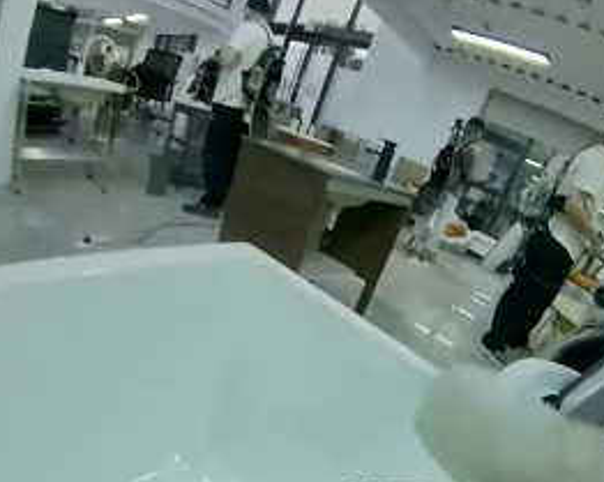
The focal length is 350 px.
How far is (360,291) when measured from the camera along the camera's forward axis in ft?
6.624

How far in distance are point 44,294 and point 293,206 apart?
0.903 m

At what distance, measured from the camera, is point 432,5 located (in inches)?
151.09

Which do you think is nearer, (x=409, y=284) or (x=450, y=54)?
(x=409, y=284)

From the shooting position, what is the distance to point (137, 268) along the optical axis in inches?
22.98

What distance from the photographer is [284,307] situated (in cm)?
70.4

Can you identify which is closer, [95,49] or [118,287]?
[118,287]

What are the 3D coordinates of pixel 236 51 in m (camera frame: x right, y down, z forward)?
(-0.465, -1.292, 2.361)

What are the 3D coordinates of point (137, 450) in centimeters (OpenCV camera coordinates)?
(-36.1, 41.5, 62.3)

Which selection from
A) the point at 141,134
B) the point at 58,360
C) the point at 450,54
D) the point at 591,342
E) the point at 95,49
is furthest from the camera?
the point at 450,54

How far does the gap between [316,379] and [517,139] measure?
5205 millimetres

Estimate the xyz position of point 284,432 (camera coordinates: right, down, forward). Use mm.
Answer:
(-45, 379, 633)

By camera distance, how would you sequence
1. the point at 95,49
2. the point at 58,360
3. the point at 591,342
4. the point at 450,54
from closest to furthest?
1. the point at 591,342
2. the point at 58,360
3. the point at 95,49
4. the point at 450,54

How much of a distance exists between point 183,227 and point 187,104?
1.282m

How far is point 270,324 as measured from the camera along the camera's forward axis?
71.1 centimetres

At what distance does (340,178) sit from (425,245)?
8.526 ft

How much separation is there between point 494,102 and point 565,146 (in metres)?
1.211

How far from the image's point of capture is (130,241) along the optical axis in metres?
1.961

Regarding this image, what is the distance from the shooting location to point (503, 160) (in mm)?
4619

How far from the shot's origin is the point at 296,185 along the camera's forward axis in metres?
1.264

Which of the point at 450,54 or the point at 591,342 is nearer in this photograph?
the point at 591,342

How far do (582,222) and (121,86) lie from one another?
3.044 metres

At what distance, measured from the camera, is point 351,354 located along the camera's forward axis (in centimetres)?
60.4
